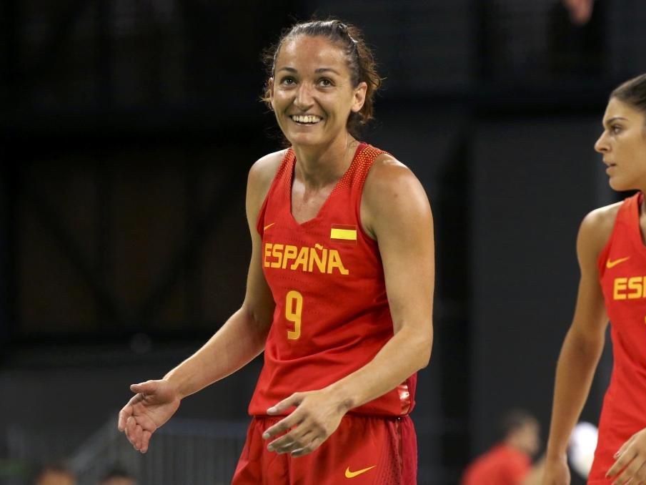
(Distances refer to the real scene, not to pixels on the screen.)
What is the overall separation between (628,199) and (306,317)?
156 cm

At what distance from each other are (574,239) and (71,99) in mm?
6877

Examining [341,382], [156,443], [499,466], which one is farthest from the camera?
[156,443]

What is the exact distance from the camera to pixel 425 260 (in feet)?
20.6

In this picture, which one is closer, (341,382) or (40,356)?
(341,382)

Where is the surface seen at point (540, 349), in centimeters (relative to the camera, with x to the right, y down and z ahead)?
(209, 102, 2379)

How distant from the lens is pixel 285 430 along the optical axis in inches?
222

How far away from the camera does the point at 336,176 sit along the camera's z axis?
669cm

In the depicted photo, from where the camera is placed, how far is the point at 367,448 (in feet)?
21.0

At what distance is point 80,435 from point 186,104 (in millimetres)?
4059

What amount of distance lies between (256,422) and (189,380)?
0.27 m

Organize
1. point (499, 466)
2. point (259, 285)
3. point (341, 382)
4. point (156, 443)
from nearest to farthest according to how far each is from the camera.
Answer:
point (341, 382), point (259, 285), point (499, 466), point (156, 443)

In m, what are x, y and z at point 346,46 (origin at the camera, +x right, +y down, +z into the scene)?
(0.06, -0.52, 6.52)

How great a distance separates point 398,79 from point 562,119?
76.5 inches

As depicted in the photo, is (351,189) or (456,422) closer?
(351,189)

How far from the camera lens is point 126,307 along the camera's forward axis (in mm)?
29426

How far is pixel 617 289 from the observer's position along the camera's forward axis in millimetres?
7243

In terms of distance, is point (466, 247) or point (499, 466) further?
point (466, 247)

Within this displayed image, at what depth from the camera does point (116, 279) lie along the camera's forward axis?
96.7 ft

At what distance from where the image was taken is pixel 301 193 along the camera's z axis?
22.3 ft

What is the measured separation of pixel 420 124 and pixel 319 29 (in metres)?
18.9

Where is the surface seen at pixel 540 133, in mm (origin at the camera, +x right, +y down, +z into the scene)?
(2107, -1055, 24026)

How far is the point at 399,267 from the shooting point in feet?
20.5
